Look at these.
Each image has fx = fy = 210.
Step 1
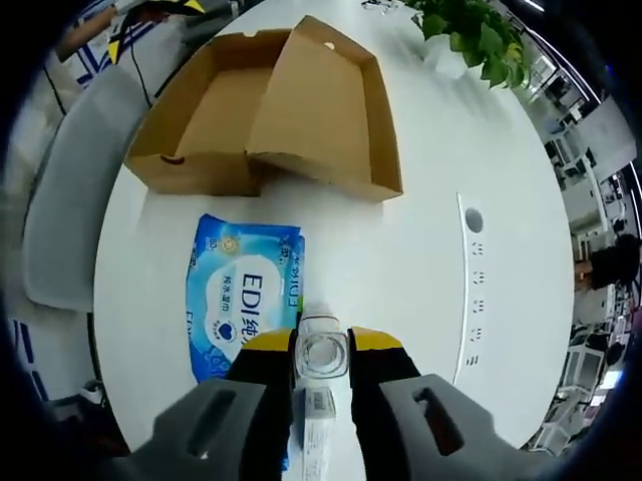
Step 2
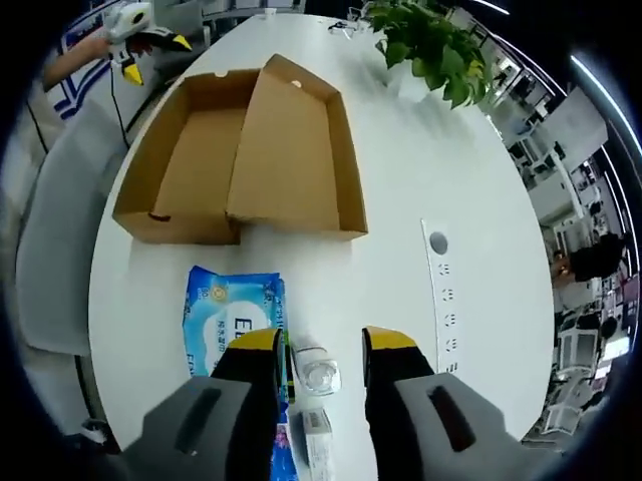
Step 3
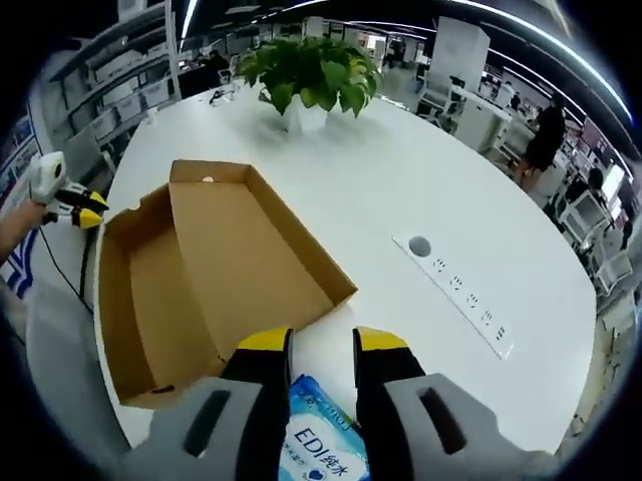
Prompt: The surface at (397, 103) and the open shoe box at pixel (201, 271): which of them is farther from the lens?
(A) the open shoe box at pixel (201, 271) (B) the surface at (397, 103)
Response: (B) the surface at (397, 103)

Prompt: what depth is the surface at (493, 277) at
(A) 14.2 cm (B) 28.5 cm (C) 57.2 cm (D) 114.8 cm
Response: (B) 28.5 cm

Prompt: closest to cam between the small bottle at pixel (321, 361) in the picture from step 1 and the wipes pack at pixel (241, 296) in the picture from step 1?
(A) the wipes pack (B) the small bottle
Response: (B) the small bottle

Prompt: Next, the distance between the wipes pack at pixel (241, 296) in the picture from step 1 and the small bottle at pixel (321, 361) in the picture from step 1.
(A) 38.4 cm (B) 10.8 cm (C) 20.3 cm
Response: (B) 10.8 cm

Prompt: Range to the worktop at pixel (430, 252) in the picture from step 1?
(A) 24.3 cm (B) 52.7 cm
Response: (A) 24.3 cm

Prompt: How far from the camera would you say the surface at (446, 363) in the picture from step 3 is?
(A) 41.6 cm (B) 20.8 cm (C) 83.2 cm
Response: (B) 20.8 cm

